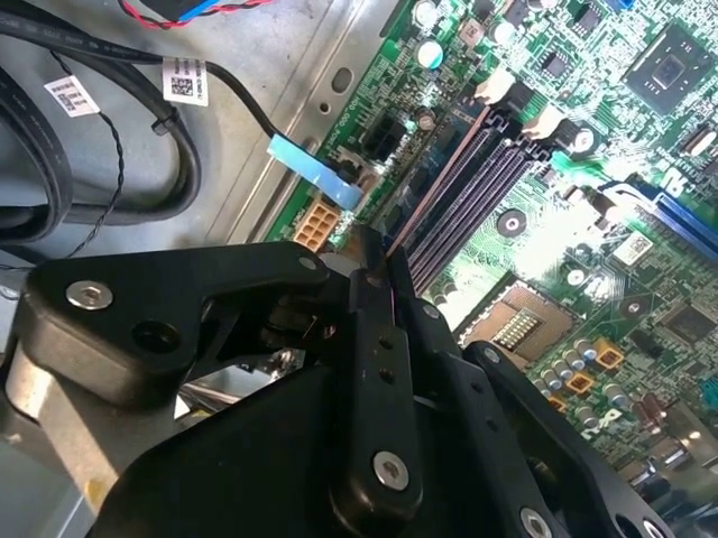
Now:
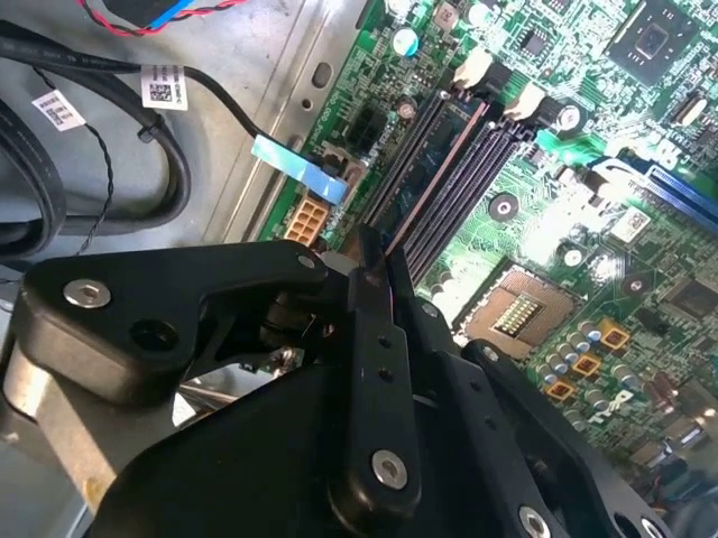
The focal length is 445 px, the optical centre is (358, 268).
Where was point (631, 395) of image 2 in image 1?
[619, 413]
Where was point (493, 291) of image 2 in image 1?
[494, 305]
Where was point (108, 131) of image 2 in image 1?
[120, 121]
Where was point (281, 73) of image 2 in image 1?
[300, 75]
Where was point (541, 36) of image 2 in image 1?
[562, 58]
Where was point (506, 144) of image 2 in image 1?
[520, 161]
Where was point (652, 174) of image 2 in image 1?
[659, 201]
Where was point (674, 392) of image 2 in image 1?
[663, 414]
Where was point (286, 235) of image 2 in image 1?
[295, 238]
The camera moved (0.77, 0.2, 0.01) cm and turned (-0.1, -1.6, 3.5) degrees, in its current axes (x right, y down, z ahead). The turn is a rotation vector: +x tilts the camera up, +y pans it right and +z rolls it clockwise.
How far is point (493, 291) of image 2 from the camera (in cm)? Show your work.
Same point in image 1: (494, 305)
Lens distortion: small
With the camera's turn undone = (494, 305) rotated by (0.1, 1.6, -3.5) degrees = (510, 296)
Disparity in x = 510 − 493 = 17 px
Pixels from centre = 510 − 358 = 152 px
Depth = (focal length × move right − pixels from centre × move ahead) ÷ disparity = (445 × 0.77 − 152 × 0.01) ÷ 17 = (342.65 − 1.52) ÷ 17 = 341.13 ÷ 17 = 20.1 cm
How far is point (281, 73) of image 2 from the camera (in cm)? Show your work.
Same point in image 1: (300, 75)
Lens distortion: small
With the camera's turn undone = (300, 75) rotated by (0.1, 1.6, -3.5) degrees = (301, 78)
Disparity in x = 301 − 281 = 20 px
Pixels from centre = 301 − 358 = -57 px
Depth = (focal length × move right − pixels from centre × move ahead) ÷ disparity = (445 × 0.77 − (-57) × 0.01) ÷ 20 = (342.65 − (-0.57)) ÷ 20 = 343.22 ÷ 20 = 17.2 cm
